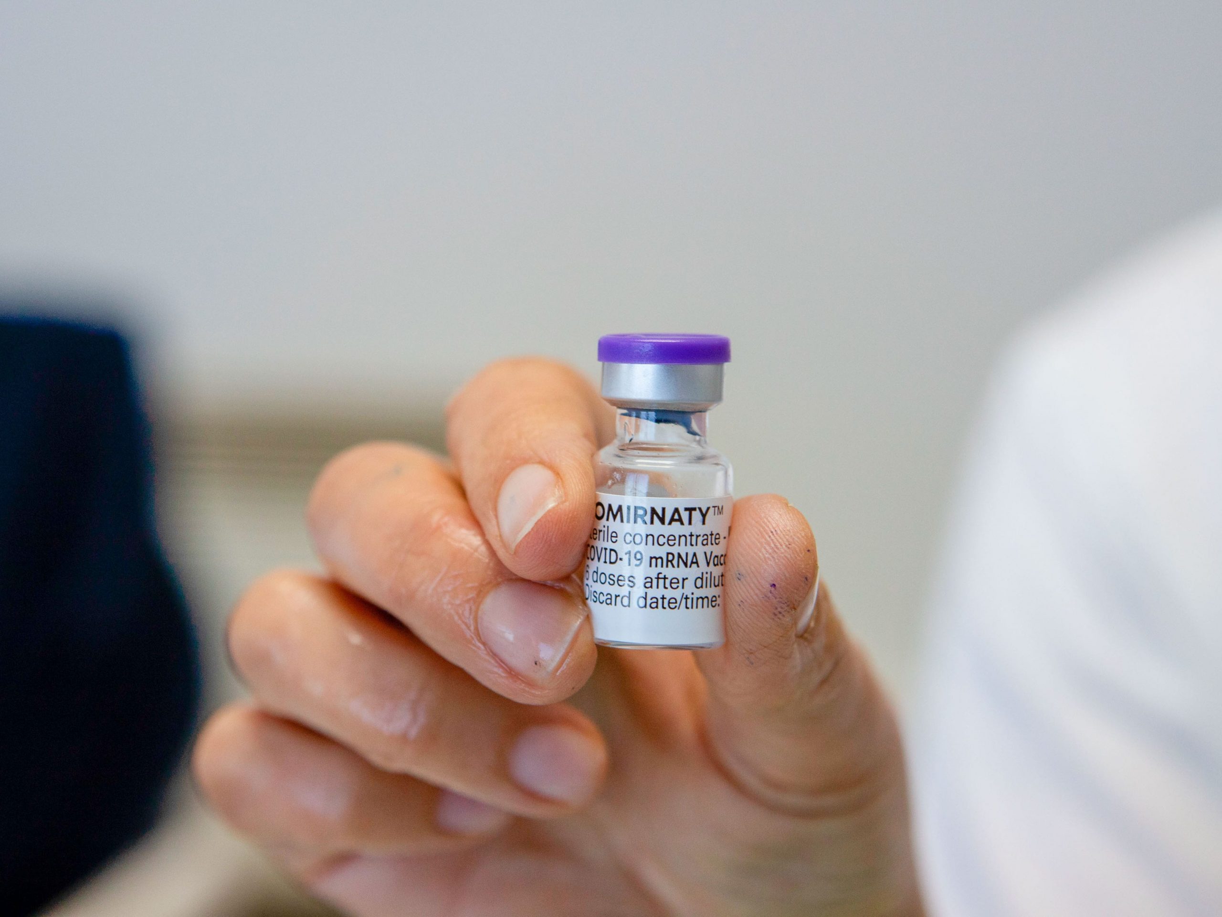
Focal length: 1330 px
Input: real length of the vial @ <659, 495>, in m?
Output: 0.04 m
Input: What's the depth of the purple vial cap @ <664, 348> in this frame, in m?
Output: 0.15 m
